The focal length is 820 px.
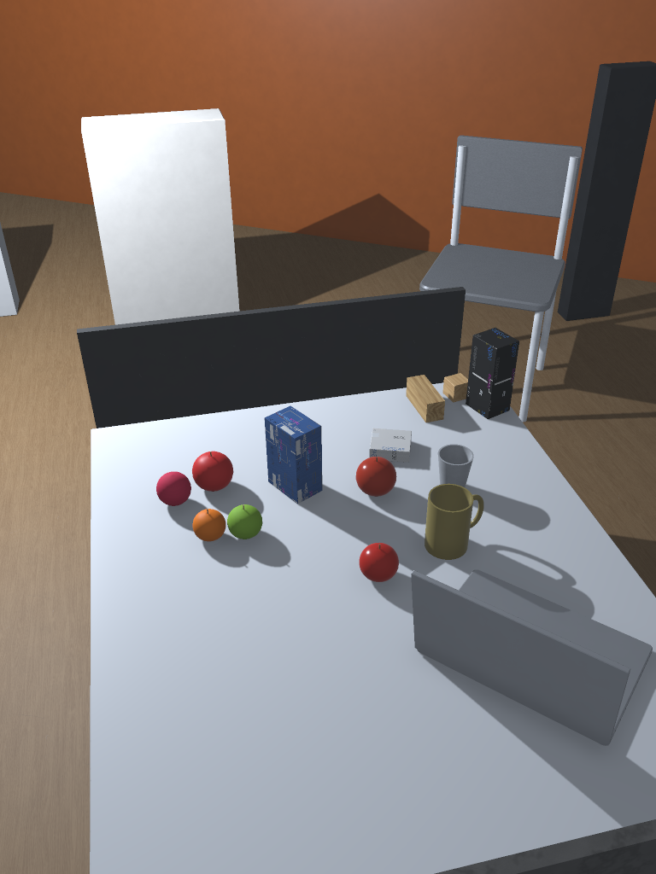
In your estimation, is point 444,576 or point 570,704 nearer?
point 570,704

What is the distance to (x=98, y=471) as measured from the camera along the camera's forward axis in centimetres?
169.1

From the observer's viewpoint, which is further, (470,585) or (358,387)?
(358,387)

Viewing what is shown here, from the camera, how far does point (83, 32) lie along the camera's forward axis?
4204mm

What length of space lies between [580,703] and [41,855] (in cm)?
117.2

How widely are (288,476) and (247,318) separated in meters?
0.553

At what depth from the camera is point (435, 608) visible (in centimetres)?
119.1

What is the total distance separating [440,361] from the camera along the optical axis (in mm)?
2188

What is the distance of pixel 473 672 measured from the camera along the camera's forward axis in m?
1.241

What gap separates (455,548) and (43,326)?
2622 mm

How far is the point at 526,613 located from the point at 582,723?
228mm

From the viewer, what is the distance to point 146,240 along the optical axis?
321.6cm

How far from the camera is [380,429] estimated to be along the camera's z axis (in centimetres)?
175.8

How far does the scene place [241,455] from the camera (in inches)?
68.25

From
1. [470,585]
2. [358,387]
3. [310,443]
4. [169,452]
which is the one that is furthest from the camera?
[358,387]

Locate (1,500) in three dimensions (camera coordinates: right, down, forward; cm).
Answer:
(-102.6, 20.0, 258.3)

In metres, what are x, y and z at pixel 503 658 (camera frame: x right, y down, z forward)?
(0.249, 0.315, 1.169)
